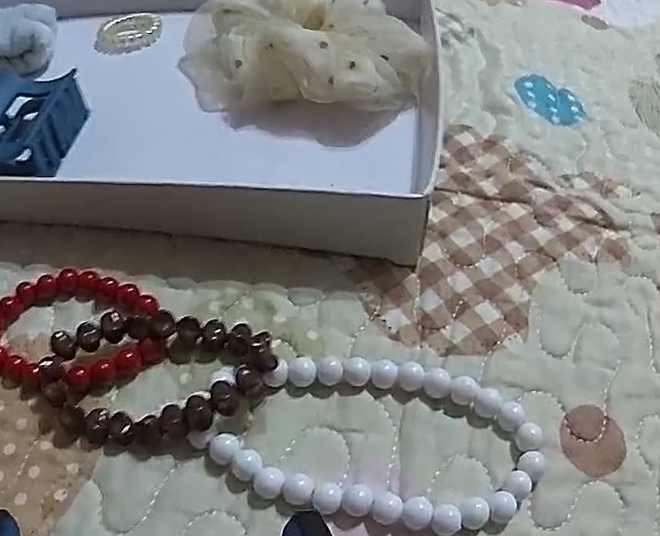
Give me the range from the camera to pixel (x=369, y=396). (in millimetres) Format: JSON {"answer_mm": 208}
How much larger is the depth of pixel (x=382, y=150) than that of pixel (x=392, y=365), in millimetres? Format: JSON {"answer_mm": 79}
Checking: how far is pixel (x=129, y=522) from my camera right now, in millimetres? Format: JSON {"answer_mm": 176}
